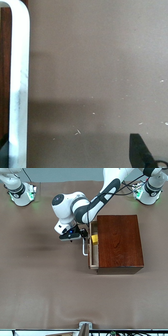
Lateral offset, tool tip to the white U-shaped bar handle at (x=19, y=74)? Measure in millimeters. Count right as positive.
-34
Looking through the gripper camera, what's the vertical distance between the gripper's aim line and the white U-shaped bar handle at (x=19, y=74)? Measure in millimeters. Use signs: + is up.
62
